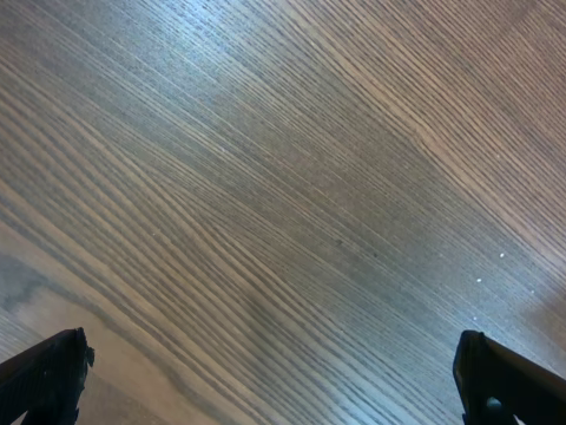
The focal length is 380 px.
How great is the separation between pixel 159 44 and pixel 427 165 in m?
0.181

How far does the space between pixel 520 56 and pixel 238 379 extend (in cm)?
28.4

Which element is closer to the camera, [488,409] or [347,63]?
[488,409]

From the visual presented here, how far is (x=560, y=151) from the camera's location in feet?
0.792

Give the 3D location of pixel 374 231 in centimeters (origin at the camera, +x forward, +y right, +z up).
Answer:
(25.5, 6.0, -1.3)

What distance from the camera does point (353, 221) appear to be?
253 millimetres

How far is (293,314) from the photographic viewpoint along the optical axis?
27.0 cm

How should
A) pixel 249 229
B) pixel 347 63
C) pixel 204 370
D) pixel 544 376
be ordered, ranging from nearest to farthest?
pixel 544 376, pixel 347 63, pixel 249 229, pixel 204 370

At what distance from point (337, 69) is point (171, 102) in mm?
104

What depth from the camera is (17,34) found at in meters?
0.228

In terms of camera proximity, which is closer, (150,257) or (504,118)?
(504,118)

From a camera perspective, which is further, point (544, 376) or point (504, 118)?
point (504, 118)

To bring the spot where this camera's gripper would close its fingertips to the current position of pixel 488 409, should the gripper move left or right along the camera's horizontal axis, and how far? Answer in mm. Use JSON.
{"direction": "right", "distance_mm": 48}

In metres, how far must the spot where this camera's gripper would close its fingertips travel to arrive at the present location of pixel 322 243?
0.165

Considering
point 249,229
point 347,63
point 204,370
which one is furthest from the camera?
point 204,370

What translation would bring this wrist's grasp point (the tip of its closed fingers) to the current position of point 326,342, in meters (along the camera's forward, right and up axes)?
(0.181, 0.034, -0.060)

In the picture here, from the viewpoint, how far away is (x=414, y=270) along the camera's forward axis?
26.1 centimetres

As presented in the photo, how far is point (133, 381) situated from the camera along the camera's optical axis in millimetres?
286

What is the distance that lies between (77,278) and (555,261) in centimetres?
33.0

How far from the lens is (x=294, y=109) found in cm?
23.7

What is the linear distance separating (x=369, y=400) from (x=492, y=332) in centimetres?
10.2

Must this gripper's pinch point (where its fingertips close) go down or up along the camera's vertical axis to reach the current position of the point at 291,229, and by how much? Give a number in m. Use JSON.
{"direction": "up", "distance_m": 0.023}

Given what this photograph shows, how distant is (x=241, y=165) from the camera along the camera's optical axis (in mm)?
246

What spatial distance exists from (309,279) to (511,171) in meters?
0.147

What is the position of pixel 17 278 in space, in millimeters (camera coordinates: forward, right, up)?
(267, -191, -47)

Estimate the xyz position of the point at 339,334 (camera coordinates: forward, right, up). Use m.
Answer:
(0.274, 0.040, -0.087)

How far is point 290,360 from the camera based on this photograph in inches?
11.01
